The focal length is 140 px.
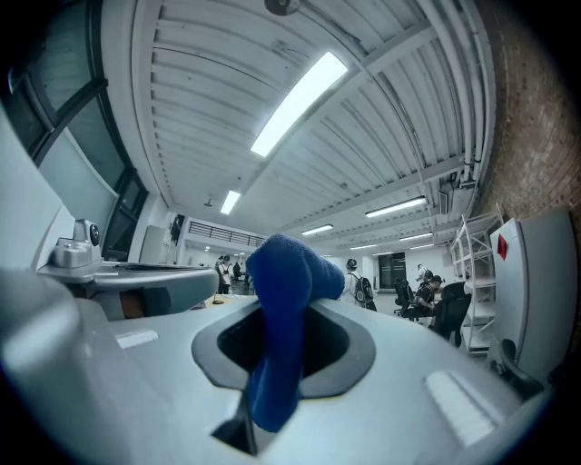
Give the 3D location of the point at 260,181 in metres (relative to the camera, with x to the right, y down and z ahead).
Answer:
(-0.458, -0.748, 2.102)

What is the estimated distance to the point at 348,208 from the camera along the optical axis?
277.5 centimetres

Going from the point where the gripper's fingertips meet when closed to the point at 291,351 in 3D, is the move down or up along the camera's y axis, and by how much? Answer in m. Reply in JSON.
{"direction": "down", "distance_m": 0.023}

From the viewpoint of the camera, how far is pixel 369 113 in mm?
1059

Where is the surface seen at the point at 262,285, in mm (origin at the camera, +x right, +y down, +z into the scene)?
(-16, 35, 78)

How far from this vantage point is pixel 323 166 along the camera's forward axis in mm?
1963

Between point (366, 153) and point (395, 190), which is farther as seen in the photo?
point (395, 190)

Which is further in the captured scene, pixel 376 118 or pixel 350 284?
pixel 350 284

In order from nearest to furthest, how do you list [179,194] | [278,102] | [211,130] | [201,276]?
[201,276] < [278,102] < [211,130] < [179,194]

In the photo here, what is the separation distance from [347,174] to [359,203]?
0.785 meters

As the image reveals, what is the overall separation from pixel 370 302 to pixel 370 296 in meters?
0.108

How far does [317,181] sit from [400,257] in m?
4.976

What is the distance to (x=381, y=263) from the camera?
504.2cm

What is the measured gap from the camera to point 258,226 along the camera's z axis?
4764mm

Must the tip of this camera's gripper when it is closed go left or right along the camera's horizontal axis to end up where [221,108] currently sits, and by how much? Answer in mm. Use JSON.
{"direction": "left", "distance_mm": 717}

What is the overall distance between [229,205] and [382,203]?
11.121 ft

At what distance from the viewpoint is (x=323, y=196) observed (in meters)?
2.778

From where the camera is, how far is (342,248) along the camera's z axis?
498.8cm

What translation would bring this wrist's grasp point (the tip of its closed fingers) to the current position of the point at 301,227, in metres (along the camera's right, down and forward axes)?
(0.411, -0.060, 4.031)

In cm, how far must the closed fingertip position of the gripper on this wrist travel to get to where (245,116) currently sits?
177.8

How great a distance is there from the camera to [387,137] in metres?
1.290

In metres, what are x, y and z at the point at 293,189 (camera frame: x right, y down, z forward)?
(0.099, -0.754, 2.617)

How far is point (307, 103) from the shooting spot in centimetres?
81.8

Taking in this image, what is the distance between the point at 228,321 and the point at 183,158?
2.716m

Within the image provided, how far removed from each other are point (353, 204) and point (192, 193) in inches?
145.62

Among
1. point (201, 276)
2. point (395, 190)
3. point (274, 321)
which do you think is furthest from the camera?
point (395, 190)

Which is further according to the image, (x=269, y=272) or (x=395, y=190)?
(x=395, y=190)
